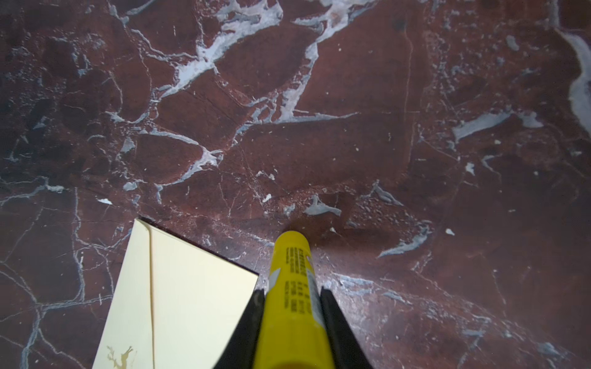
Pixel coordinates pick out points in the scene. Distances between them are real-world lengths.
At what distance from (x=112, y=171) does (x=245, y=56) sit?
0.144 m

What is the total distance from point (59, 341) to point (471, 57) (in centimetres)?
38.8

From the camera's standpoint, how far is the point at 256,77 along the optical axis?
155 mm

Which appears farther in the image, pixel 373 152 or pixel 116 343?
pixel 116 343

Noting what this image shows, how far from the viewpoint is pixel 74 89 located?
0.593ft

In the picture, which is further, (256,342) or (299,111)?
(299,111)

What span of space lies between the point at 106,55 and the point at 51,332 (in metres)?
0.235

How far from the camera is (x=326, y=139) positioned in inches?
5.82

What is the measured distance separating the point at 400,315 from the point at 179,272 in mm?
167

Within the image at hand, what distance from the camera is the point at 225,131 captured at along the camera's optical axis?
0.159 metres

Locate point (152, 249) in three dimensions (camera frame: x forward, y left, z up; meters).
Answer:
(0.169, 0.112, -0.052)

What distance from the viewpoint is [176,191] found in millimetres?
166

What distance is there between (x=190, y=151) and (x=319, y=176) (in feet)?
0.338

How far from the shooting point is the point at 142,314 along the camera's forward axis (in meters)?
0.171

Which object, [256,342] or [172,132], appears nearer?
[256,342]

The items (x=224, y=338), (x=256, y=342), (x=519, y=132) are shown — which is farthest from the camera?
(x=224, y=338)

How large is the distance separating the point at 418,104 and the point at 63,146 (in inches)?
11.44

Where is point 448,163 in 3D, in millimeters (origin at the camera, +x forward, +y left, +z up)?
(136, -103, 11)

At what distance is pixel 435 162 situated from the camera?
5.40 inches

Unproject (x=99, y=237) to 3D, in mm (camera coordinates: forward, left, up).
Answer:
(178, 164, -45)

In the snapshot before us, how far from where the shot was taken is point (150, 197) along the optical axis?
0.170 meters

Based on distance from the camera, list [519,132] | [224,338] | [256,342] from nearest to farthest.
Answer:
[256,342] → [519,132] → [224,338]

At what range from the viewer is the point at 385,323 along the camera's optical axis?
14.3cm
